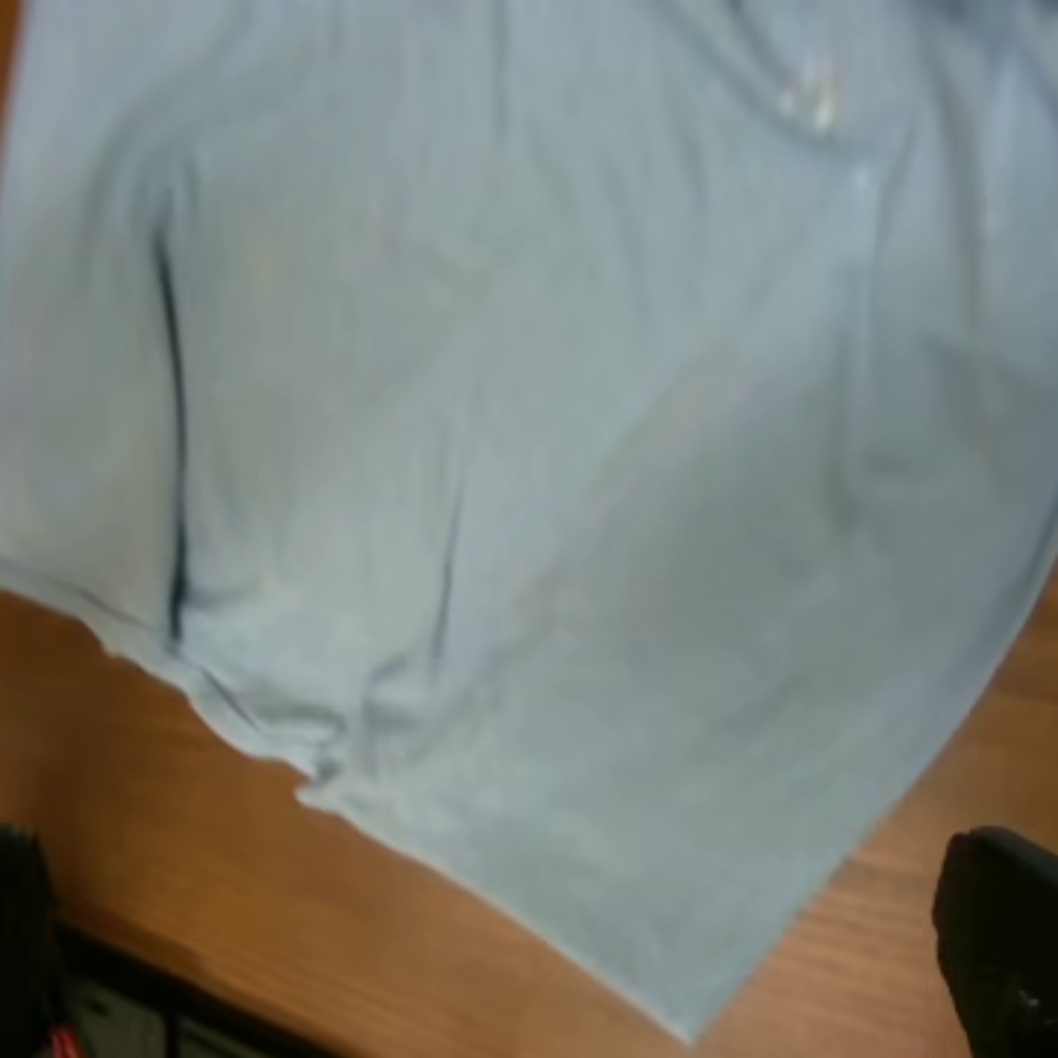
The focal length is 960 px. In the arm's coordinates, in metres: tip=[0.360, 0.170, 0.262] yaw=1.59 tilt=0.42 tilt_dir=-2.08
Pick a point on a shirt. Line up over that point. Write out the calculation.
Shirt: at (580, 339)
Going straight down, the gripper lands at: (767, 465)
Offset right in the picture ≈ -0.071 m
Offset up in the picture ≈ 0.043 m
Picture right, in the arm's axes = (cos(yaw), sin(yaw)) = (cos(1.59), sin(1.59)) = (-0.019, 1.000)
Picture up, in the arm's axes = (-sin(yaw), cos(yaw)) = (-1.000, -0.019)
Move = offset right × picture right + offset up × picture up = -0.071 × (-0.019, 1.000) + 0.043 × (-1.000, -0.019) = (-0.042, -0.072) m
Goal = tip + move = (0.360, 0.170) + (-0.042, -0.072) = (0.318, 0.098) m
Distance to move = √((-0.042)² + (-0.072)²) = 0.083 m
Already lined up (within 0.02 m)? 0.083 ≥ 0.02, so no
